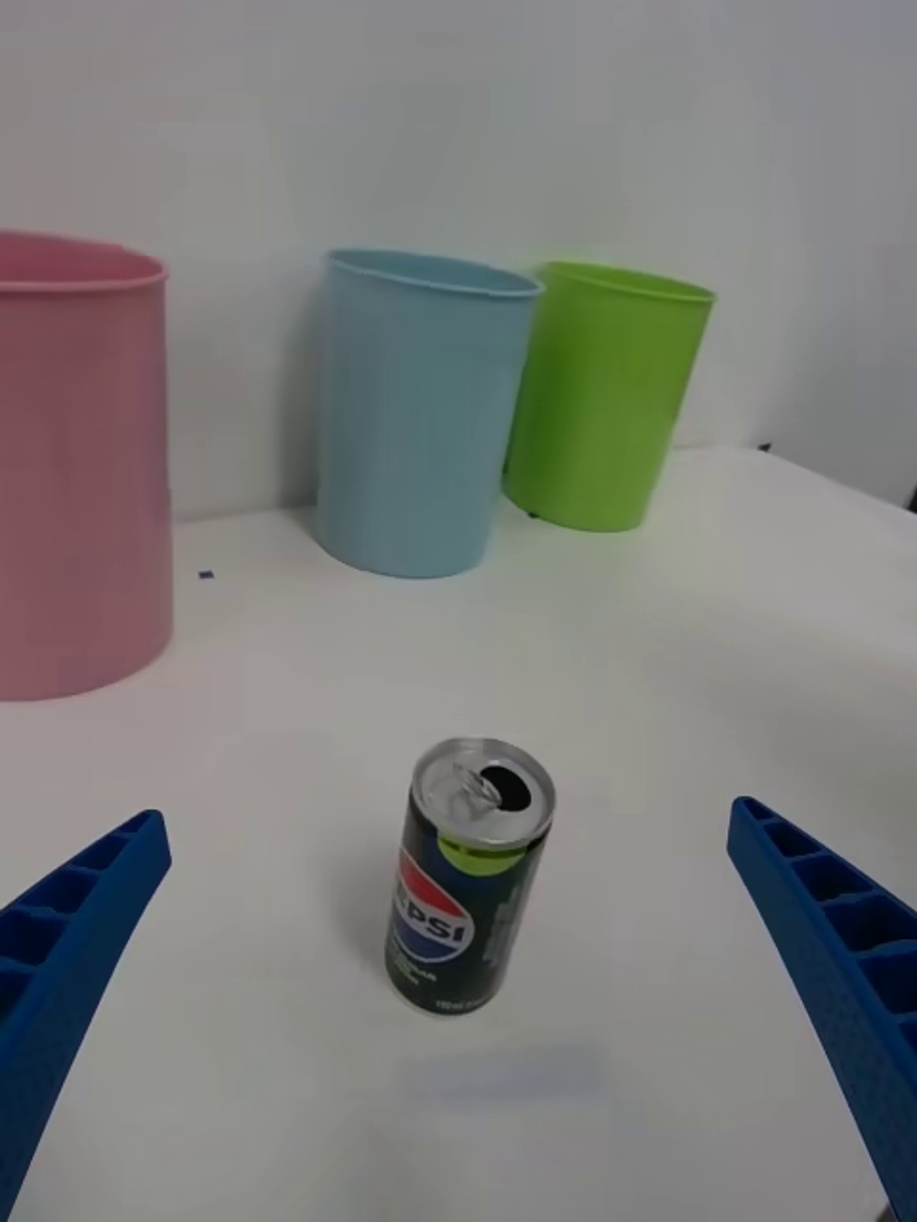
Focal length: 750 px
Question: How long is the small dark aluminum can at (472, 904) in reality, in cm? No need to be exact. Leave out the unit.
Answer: 11

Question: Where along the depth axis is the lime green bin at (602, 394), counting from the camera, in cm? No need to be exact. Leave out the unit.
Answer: 68

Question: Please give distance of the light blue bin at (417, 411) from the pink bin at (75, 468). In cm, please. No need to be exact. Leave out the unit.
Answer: 24

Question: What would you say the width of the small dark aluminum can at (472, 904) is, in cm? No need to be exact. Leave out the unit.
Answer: 5

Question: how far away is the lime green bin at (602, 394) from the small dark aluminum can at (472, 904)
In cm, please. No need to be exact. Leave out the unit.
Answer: 53

